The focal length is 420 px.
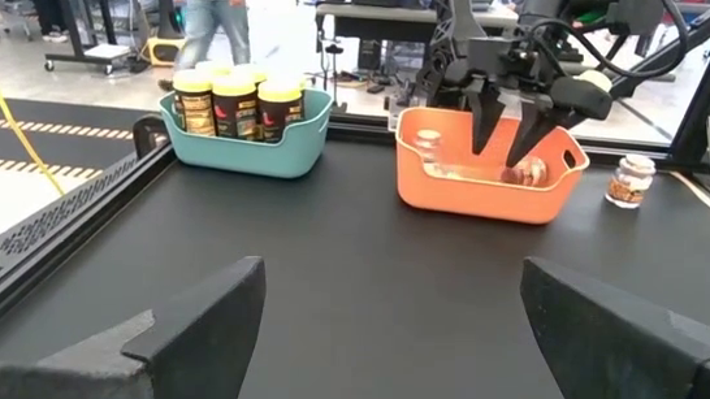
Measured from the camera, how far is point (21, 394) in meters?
0.038

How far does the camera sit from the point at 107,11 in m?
3.750

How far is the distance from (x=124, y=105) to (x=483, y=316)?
334.2cm

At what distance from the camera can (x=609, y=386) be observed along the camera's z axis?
2.88 inches

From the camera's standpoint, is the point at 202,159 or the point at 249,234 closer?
the point at 249,234

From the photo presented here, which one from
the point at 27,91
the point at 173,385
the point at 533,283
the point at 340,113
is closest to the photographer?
the point at 173,385

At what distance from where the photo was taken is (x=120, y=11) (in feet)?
13.135

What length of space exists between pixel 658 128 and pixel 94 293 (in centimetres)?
363.2

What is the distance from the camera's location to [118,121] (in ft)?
9.243

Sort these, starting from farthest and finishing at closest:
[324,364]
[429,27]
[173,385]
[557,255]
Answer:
[429,27] → [557,255] → [324,364] → [173,385]

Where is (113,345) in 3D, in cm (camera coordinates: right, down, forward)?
(-3.5, 2.1, 6.1)

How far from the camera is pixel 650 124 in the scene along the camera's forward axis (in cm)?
300.9

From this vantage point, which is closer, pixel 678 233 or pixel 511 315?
pixel 511 315

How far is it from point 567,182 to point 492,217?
0.089 meters

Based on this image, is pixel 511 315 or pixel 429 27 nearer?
pixel 511 315

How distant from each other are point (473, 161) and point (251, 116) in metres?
0.299

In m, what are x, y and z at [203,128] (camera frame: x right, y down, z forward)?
(-0.191, -0.090, 0.533)

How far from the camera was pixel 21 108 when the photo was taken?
292.5 cm

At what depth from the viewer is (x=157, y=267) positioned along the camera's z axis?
14.92 inches

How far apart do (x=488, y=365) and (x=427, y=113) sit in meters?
0.339

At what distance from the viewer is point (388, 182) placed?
21.52 inches

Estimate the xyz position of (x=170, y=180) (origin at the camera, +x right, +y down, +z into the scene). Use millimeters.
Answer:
(-227, -24, 518)

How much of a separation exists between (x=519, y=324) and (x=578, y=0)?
31.2 cm
